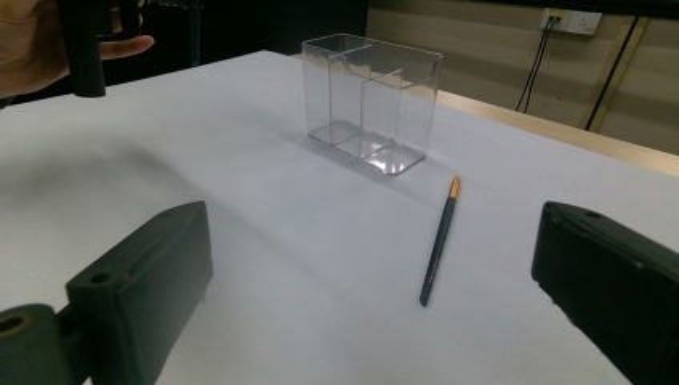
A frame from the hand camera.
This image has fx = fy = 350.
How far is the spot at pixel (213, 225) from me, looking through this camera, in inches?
10.8
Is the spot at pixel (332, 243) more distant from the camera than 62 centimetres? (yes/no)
No.
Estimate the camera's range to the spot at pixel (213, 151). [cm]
37.0
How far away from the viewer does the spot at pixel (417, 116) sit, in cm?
31.0
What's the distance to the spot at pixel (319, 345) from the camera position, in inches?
7.6
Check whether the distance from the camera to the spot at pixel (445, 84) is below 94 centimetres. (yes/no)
No.
